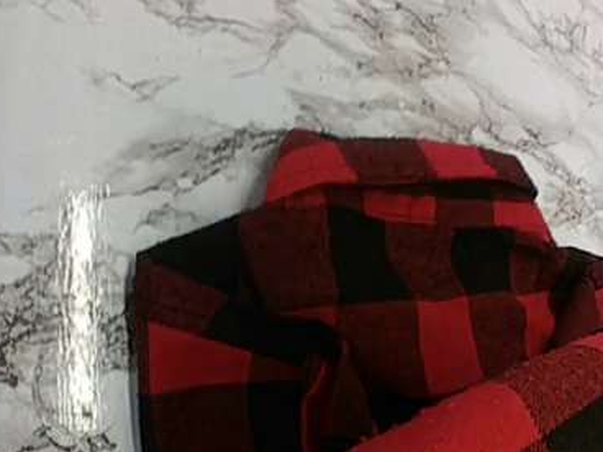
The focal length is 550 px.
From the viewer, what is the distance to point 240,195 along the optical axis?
0.21 metres

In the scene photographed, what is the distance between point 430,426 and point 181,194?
129 millimetres

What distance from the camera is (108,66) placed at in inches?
7.76

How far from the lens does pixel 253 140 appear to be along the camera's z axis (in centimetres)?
22.1

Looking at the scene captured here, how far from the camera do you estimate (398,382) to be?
211 millimetres

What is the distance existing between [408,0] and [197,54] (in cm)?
13.8

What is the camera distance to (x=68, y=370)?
0.17m

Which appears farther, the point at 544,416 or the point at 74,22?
the point at 74,22

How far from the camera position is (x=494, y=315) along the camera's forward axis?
0.821 ft

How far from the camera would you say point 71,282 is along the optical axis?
0.17 meters

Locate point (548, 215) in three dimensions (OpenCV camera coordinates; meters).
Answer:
(0.148, -0.008, 0.311)

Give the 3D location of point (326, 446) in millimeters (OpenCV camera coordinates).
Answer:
(8, 80, 191)

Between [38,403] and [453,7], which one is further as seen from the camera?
[453,7]

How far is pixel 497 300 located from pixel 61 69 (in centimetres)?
21.7

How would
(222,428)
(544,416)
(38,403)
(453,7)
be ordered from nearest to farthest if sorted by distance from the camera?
(544,416), (38,403), (222,428), (453,7)

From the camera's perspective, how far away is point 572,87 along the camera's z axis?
365 mm

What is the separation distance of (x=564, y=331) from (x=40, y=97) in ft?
0.89

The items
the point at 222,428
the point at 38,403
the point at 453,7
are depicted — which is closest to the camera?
the point at 38,403

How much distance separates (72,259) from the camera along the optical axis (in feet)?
0.58

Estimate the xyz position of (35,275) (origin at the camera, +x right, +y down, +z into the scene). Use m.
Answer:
(-0.088, 0.015, 0.169)

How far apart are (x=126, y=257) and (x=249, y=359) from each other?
5.5cm

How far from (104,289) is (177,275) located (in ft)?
0.09

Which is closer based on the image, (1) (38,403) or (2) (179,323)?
(1) (38,403)
